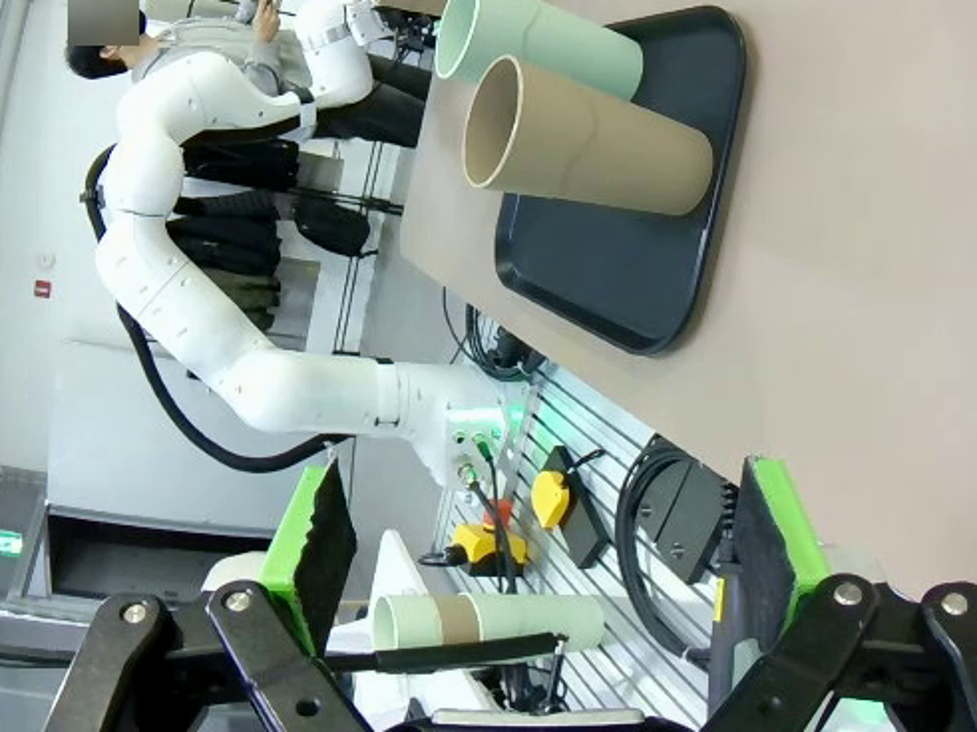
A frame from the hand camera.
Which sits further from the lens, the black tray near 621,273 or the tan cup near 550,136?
The black tray.
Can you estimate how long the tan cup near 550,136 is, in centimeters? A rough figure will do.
17 centimeters.
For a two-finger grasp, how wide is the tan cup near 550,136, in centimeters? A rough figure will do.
7 centimeters.
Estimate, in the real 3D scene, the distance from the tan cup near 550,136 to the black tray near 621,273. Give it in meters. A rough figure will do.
0.18 meters.
